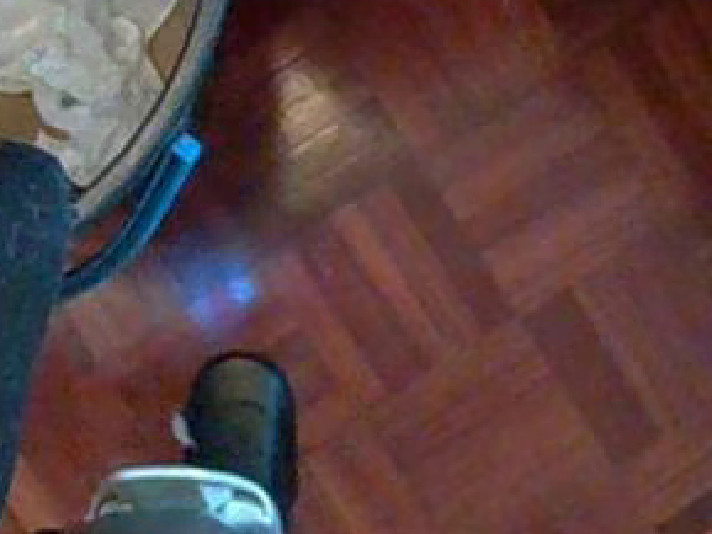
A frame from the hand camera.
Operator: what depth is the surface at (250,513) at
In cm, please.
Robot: 33.7 cm.
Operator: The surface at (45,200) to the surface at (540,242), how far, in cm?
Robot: 57.7 cm.
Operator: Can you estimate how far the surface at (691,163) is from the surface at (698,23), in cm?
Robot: 9.3 cm.
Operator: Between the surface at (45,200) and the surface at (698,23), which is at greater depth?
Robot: The surface at (698,23).
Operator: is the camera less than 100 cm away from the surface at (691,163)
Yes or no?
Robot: Yes.
